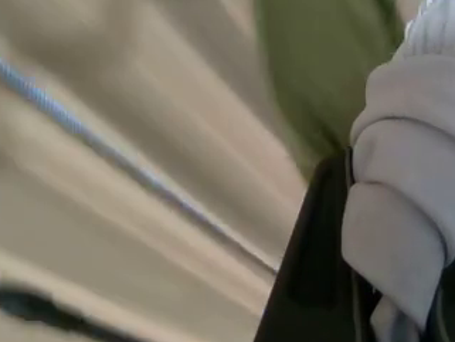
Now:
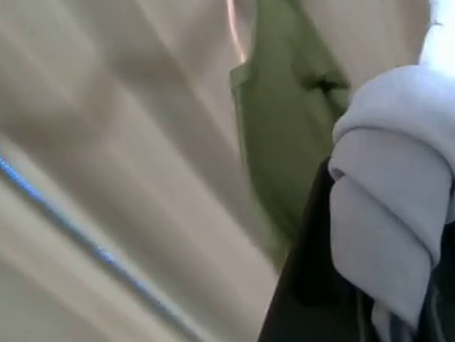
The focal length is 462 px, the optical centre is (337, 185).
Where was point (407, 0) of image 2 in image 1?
out of view
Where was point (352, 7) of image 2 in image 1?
out of view
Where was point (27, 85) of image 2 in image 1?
[42, 3]
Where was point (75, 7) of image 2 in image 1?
out of view
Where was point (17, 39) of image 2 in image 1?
out of view
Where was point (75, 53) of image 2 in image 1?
out of view
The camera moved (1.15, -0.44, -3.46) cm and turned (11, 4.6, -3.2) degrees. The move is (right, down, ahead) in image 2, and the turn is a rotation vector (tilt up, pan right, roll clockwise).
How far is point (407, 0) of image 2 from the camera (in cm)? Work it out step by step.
In image 1: out of view, so can't triangulate
Depth ≈ 74.7 cm
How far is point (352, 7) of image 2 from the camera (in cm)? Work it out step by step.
In image 1: out of view, so can't triangulate
Depth ≈ 69.9 cm
